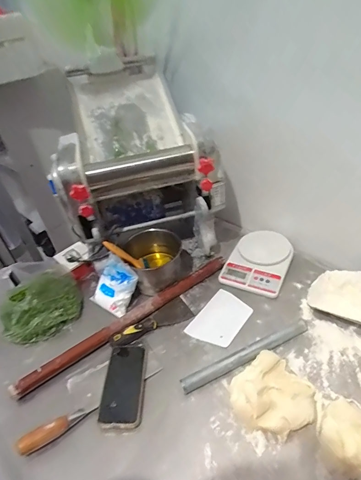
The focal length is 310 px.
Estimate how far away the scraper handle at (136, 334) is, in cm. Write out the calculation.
Opposite edges: (110, 346), (154, 320)
True size across the view ≈ 11.7 cm
Size in pixels = √((154 - 110)² + (346 - 320)²) = 51 px
Depth = focal length × true size / size in pixels = 310 × 11.7 / 51 = 71.1 cm
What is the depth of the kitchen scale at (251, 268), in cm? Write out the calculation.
Opposite edges: (272, 231), (248, 291)
True size across the view ≈ 17.5 cm
Size in pixels = √((272 - 248)² + (291 - 231)²) = 65 px
Depth = focal length × true size / size in pixels = 310 × 17.5 / 65 = 83.5 cm
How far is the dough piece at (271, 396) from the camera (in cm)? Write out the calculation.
Opposite edges: (244, 368), (303, 427)
True size across the view ≈ 14.7 cm
Size in pixels = √((303 - 244)² + (427 - 368)²) = 83 px
Depth = focal length × true size / size in pixels = 310 × 14.7 / 83 = 54.9 cm
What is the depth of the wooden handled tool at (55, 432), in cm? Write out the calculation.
Opposite edges: (16, 451), (98, 406)
True size across the view ≈ 16.9 cm
Size in pixels = √((98 - 16)² + (451 - 406)²) = 94 px
Depth = focal length × true size / size in pixels = 310 × 16.9 / 94 = 55.7 cm
